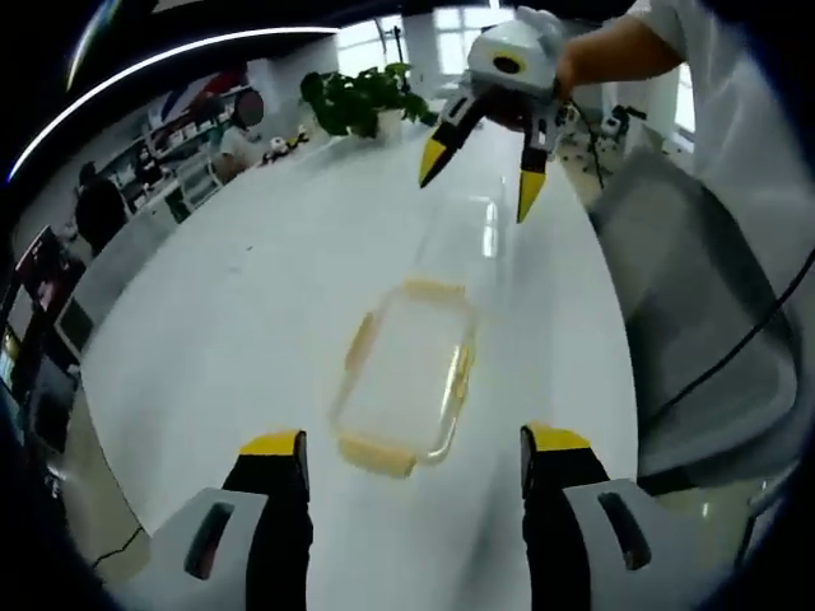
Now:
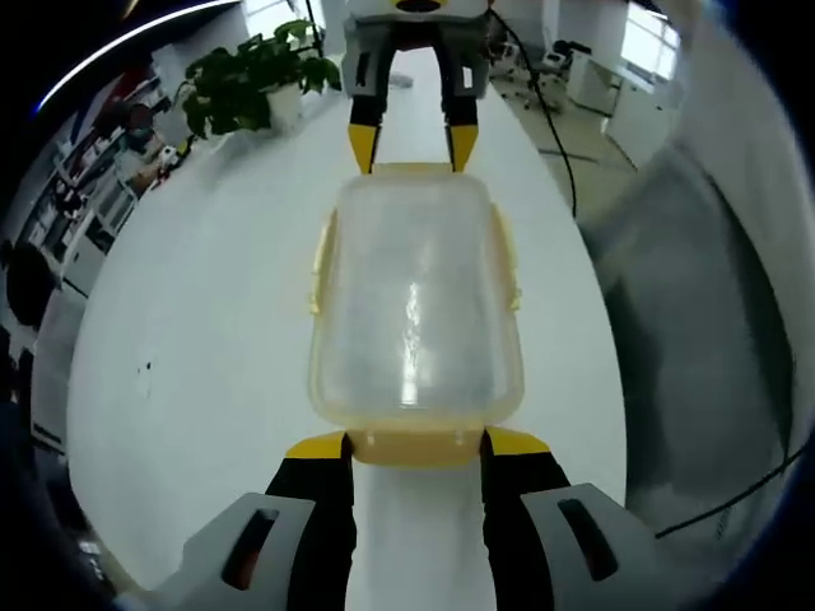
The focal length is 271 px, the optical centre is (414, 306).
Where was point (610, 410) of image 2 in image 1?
[605, 297]
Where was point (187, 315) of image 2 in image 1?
[300, 223]
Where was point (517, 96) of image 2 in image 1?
[578, 158]
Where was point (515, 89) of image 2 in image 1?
[576, 152]
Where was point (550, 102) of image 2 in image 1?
[607, 166]
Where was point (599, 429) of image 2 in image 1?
[597, 306]
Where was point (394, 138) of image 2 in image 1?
[466, 156]
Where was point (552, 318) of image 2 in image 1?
[558, 242]
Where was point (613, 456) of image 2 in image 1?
[613, 328]
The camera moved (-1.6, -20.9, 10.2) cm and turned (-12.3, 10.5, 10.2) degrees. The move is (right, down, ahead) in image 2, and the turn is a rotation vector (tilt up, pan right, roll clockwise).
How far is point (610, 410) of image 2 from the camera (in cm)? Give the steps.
In image 1: (605, 297)
Lens distortion: too large to triangulate
Estimated depth ≈ 19.5 cm
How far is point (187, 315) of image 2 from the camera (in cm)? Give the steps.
In image 1: (300, 223)
Lens distortion: too large to triangulate
Estimated depth ≈ 26.9 cm
